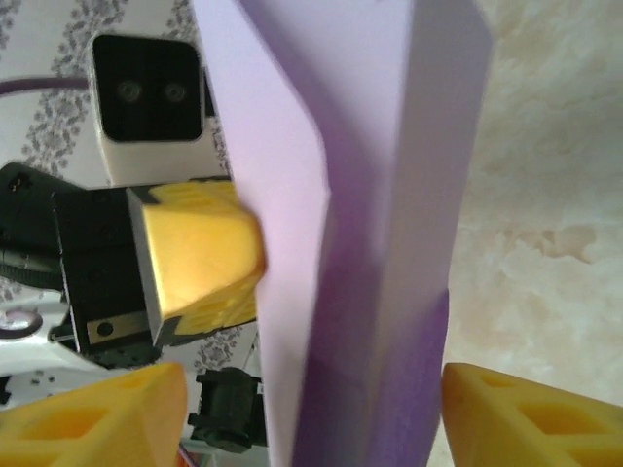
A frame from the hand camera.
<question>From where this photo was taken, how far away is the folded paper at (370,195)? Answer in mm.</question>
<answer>69</answer>
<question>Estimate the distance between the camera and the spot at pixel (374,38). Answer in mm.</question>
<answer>64</answer>
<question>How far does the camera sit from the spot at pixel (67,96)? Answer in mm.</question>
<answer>640</answer>
